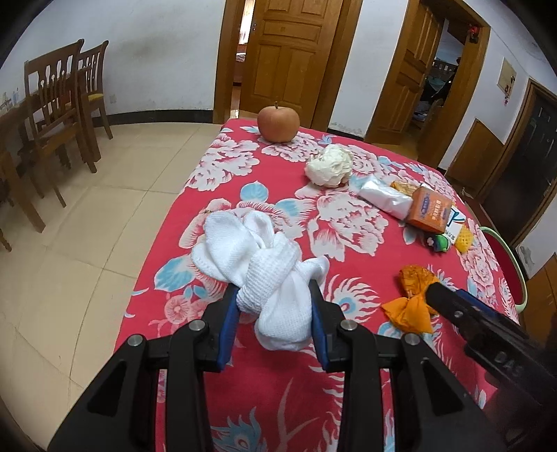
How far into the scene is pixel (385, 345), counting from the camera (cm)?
6.7 centimetres
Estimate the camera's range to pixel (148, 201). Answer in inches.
37.3 inches
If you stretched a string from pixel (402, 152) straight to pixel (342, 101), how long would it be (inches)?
44.0 inches
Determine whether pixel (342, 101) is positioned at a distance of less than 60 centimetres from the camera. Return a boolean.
false
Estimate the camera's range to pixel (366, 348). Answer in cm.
6.1 centimetres
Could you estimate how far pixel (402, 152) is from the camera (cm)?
206.3 centimetres
